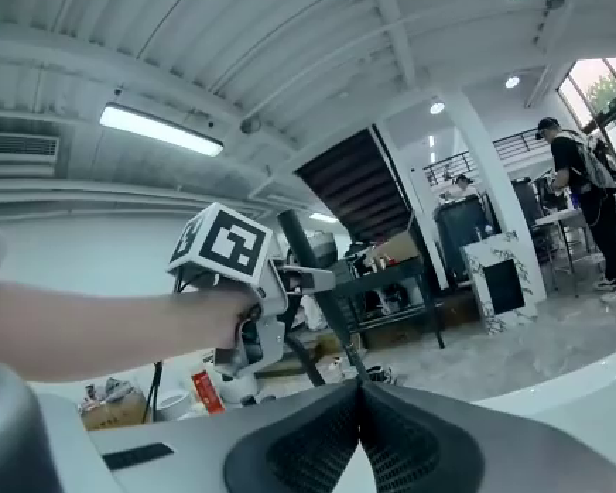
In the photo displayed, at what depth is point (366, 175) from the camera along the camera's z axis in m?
5.147

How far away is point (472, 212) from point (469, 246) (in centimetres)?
121.8

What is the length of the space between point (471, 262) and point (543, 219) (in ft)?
5.884

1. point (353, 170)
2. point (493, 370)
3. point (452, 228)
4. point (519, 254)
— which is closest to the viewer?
point (493, 370)

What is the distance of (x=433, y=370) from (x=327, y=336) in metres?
2.512

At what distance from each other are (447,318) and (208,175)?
5.402 metres

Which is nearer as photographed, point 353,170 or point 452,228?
point 452,228

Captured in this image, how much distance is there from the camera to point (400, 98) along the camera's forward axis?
328.5cm

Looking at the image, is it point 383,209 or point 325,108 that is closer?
point 325,108

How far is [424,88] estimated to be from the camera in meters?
3.099

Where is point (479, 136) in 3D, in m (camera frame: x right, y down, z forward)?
(2.644, -1.892, 2.601)

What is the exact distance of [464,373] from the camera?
1.556 meters

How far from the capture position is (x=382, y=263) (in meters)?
3.347

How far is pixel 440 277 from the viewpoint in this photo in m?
3.168

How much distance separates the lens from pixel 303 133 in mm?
4310

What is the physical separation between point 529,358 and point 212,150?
479.5cm

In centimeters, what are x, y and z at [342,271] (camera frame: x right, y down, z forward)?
(65.0, 48.1, 403.7)

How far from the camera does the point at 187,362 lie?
3549 mm

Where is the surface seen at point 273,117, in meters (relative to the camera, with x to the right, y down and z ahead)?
(-0.691, -2.305, 3.701)

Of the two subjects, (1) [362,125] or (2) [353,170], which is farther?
(2) [353,170]

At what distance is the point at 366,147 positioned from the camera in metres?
4.585

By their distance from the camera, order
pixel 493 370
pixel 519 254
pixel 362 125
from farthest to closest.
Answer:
1. pixel 362 125
2. pixel 519 254
3. pixel 493 370

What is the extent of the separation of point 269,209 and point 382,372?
4.876 meters
